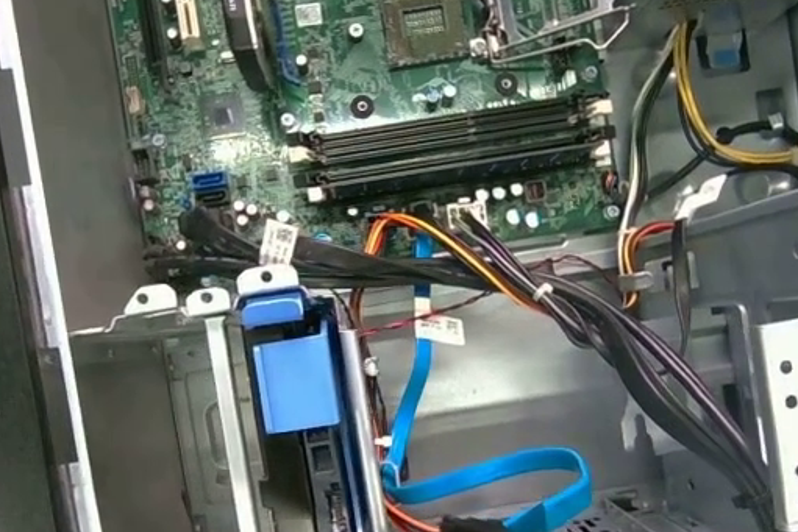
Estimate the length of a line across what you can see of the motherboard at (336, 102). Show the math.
Actual size ≈ 24.1 cm
Opposite edges: (125, 102), (608, 102)
Apparent size = 608 - 125 = 483 px
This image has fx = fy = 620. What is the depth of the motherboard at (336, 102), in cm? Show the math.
Depth = focal length · actual size / apparent size = 620 · 24.1 / 483 = 30.9 cm
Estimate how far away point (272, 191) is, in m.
0.318
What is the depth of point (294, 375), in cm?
17.9
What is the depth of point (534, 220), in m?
0.312
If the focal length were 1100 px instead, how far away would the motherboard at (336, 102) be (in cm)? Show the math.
Depth = focal length · actual size / apparent size = 1100 · 24.1 / 483 = 54.9 cm
